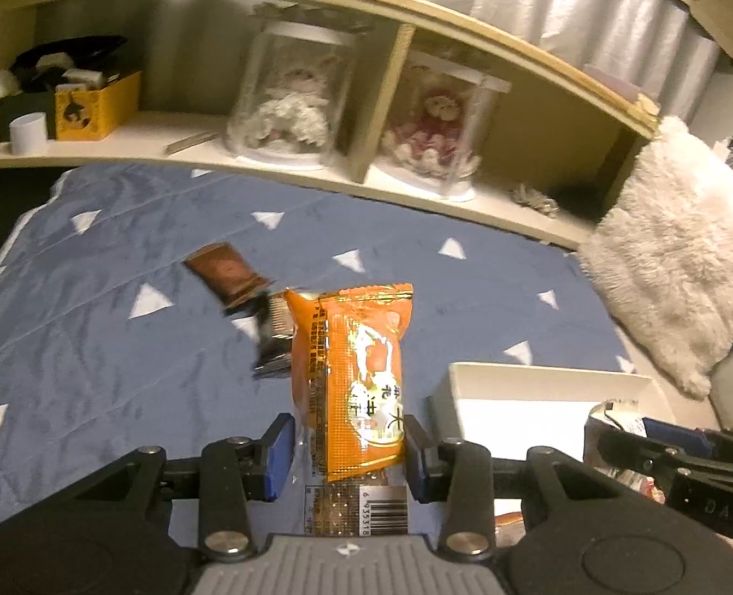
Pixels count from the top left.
<question>Tell which is farther away: the spot at (690, 269) or the spot at (619, 220).</question>
<answer>The spot at (619, 220) is farther.</answer>
<question>Depth estimate for the spot at (208, 179), please. Answer in centimeters.</question>
<answer>Looks like 49.3 centimeters.</answer>
<question>How far is the spot at (690, 269) to the spot at (567, 371) (centimeters)?</question>
<answer>Roughly 33.9 centimeters.</answer>
<question>Based on this photo, what's the distance between the spot at (579, 350) and the spot at (15, 174) (centimeters)?</question>
<answer>That's roughly 90.8 centimeters.</answer>
<question>depth check: the spot at (567, 371) vs the spot at (15, 174), which is farther</question>
<answer>The spot at (15, 174) is further away.</answer>
